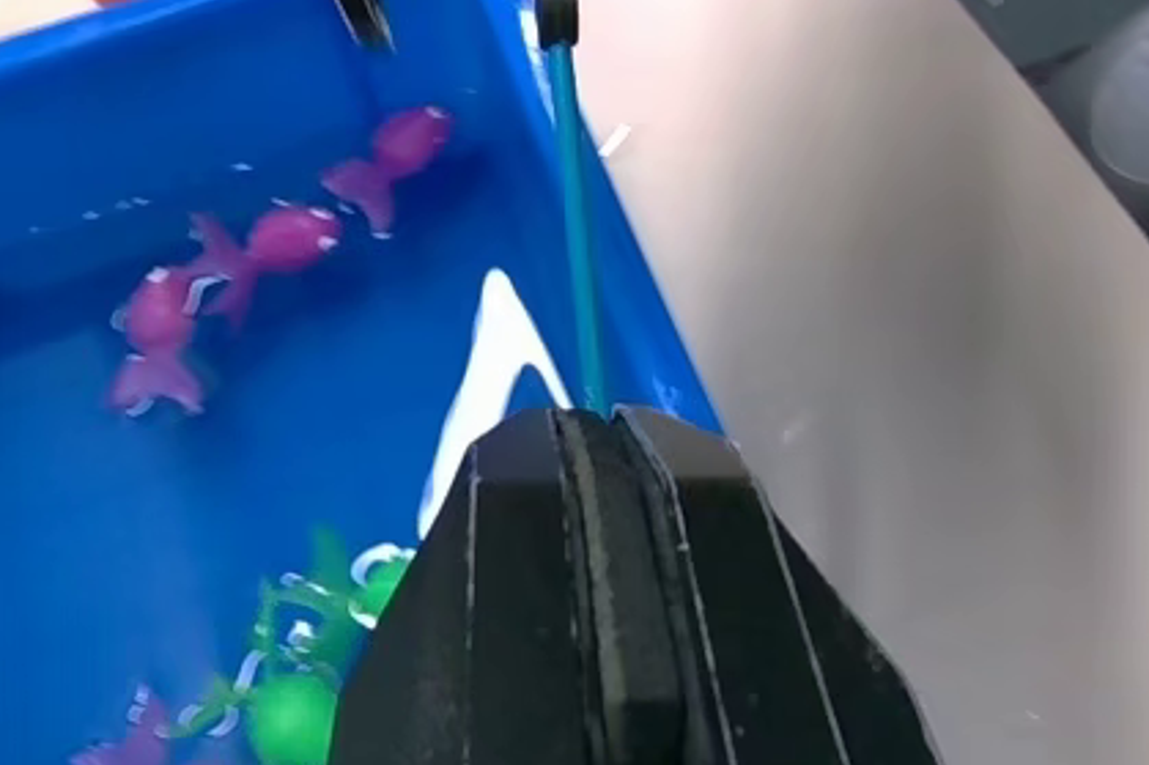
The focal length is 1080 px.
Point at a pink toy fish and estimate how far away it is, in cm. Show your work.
Pixel: (409, 141)
Endpoints: (354, 206), (439, 110)
Apparent size = √((439 − 354)² + (206 − 110)²) = 128 px
Actual size ≈ 3.2 cm
Depth = focal length × actual size / apparent size = 1080 × 3.2 / 128 = 27.0 cm
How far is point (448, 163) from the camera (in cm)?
27.2
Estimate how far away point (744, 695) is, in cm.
5.9
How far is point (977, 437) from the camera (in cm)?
24.1
